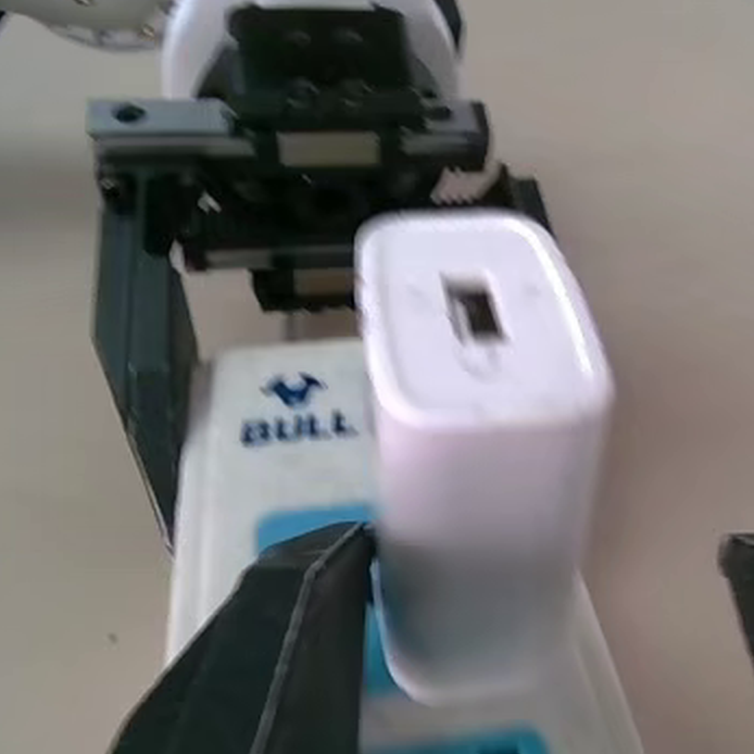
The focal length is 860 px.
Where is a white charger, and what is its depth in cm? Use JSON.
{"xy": [489, 377], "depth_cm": 9.0}
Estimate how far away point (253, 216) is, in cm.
18.5
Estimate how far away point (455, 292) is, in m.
0.10
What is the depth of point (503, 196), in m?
0.20
